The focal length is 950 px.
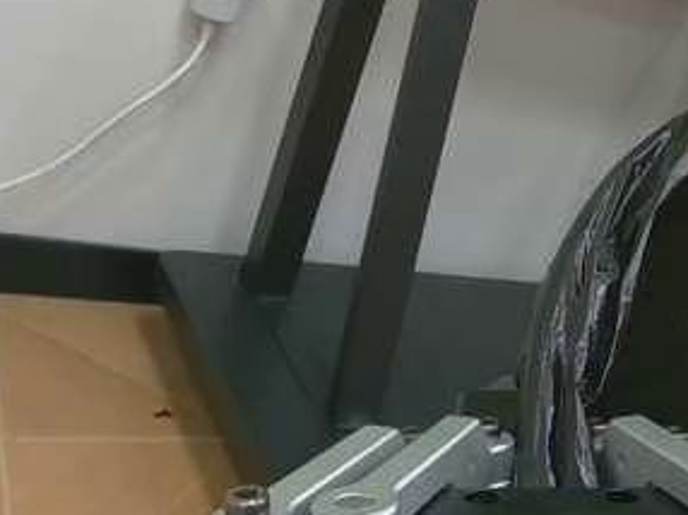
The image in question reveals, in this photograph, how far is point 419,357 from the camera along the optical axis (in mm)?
907

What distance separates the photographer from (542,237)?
46.81 inches

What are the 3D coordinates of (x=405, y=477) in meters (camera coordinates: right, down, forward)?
(0.010, 0.036, 0.157)

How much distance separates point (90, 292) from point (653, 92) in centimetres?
70.1

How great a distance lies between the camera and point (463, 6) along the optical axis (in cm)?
68.9

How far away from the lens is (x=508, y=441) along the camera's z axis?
0.19m

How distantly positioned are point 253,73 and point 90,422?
0.36 meters

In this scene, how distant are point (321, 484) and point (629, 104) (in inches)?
42.26

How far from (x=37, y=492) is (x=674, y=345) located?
0.59 metres

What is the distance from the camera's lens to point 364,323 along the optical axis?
2.412 feet

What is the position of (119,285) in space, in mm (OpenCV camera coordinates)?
(-225, 26, 1013)

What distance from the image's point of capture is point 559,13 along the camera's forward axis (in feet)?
3.45

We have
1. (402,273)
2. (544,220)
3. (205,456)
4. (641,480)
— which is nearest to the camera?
(641,480)

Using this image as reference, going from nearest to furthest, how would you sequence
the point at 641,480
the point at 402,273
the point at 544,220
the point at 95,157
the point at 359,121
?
1. the point at 641,480
2. the point at 402,273
3. the point at 95,157
4. the point at 359,121
5. the point at 544,220

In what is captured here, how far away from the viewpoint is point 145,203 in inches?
38.95

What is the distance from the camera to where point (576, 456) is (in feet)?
0.61

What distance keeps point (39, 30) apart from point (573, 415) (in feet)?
2.60

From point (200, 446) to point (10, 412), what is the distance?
15.2 centimetres

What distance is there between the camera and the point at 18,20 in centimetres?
86.8

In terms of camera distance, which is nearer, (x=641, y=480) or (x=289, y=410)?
(x=641, y=480)

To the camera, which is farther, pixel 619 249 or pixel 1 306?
pixel 1 306

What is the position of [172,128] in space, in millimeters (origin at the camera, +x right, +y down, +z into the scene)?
(-167, -128, 961)
